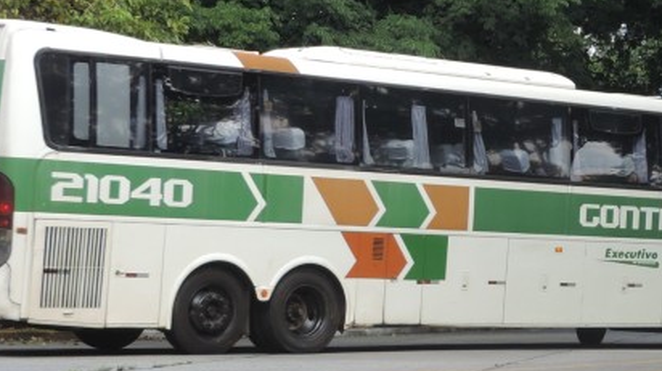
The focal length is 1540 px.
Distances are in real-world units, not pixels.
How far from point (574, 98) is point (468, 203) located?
8.02 ft

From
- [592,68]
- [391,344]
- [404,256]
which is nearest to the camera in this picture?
[404,256]

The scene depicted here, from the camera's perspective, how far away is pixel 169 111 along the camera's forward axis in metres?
17.0

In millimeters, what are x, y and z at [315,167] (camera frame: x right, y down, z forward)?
(-180, -209, 18243)

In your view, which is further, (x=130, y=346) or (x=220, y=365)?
(x=130, y=346)

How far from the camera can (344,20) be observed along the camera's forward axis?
1076 inches

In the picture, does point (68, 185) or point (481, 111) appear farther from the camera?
point (481, 111)

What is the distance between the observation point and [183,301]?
1712cm

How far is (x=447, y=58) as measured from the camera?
90.5 feet

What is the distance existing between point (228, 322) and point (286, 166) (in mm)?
1949

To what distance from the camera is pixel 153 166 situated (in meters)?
16.8

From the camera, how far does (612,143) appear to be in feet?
69.5

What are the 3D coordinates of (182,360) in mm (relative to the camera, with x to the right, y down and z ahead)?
(-1516, 1787, 15779)

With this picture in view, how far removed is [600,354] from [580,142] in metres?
2.99

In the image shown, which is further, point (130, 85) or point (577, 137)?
point (577, 137)

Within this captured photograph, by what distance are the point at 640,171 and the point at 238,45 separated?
7981mm

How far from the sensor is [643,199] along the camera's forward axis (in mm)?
21531

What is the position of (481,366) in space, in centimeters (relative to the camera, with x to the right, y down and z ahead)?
(157, 190, 1610)

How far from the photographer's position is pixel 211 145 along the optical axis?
682 inches

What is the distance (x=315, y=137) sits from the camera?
1826 centimetres

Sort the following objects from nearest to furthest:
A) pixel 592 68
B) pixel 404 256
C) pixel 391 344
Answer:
pixel 404 256
pixel 391 344
pixel 592 68

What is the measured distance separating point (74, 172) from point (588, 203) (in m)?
7.83

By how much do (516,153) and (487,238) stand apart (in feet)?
4.01
